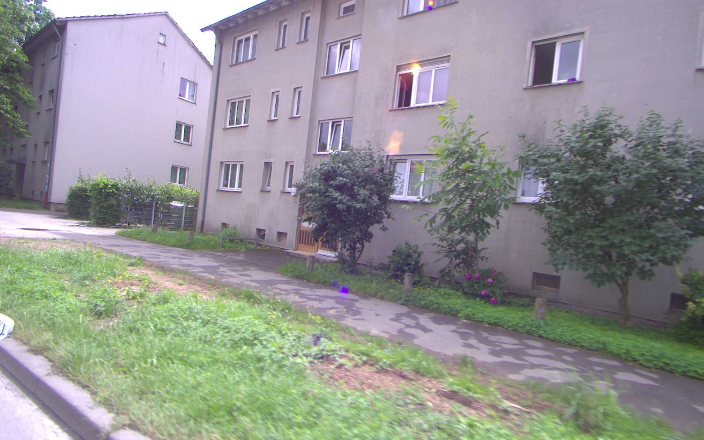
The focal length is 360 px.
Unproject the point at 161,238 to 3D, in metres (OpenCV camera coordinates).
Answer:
(-6.48, 0.29, 12.22)

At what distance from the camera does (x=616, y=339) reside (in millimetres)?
5464

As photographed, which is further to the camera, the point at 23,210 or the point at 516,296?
the point at 23,210

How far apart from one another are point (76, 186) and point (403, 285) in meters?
17.7

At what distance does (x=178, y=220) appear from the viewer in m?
18.0

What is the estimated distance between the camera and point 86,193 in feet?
57.1

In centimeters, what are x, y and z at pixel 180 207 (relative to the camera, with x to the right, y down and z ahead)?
(-872, -107, 1819)

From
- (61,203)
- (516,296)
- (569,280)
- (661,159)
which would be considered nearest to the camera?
(661,159)

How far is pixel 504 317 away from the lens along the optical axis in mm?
5954

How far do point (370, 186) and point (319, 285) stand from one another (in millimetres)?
2380

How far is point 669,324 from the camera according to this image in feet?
22.2

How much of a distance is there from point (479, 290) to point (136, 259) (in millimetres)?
7018

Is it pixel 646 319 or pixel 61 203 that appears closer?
pixel 646 319

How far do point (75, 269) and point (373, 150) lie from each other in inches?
306

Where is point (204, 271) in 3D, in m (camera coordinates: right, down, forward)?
(-3.25, 0.88, 7.91)

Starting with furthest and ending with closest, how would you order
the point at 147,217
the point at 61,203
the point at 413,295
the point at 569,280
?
the point at 61,203, the point at 147,217, the point at 569,280, the point at 413,295

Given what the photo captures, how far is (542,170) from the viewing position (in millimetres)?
7335

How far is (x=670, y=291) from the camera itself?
6803mm

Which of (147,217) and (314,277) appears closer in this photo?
(314,277)

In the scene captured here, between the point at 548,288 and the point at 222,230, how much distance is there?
1243cm

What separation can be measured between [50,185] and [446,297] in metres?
21.7

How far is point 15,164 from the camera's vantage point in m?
23.8

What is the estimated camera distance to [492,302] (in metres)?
6.76
